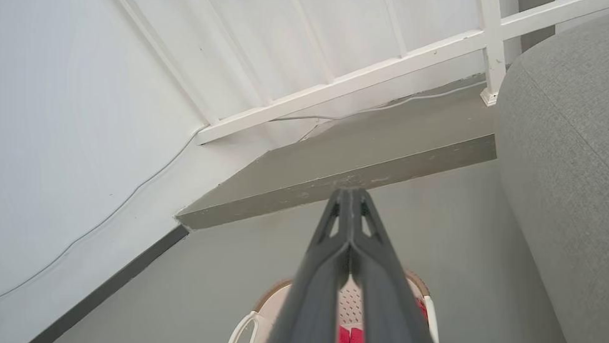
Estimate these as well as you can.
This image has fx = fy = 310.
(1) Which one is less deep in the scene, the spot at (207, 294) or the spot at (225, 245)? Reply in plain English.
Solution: Comparing the spot at (207, 294) and the spot at (225, 245), the smaller distance from the camera belongs to the spot at (207, 294).
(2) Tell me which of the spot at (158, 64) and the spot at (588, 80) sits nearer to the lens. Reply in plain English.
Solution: Of the spot at (158, 64) and the spot at (588, 80), the camera is closer to the spot at (588, 80).
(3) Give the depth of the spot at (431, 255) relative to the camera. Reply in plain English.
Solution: The camera depth at the spot at (431, 255) is 56.3 centimetres.
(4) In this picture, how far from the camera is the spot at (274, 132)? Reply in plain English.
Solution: In camera coordinates, the spot at (274, 132) has a depth of 109.2 centimetres.
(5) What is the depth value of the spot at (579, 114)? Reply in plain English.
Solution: Seen from the camera, the spot at (579, 114) lies at a depth of 25.2 centimetres.
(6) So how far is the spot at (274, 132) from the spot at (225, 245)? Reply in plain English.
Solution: Measured in 3D, the distance from the spot at (274, 132) to the spot at (225, 245) is 41.5 centimetres.
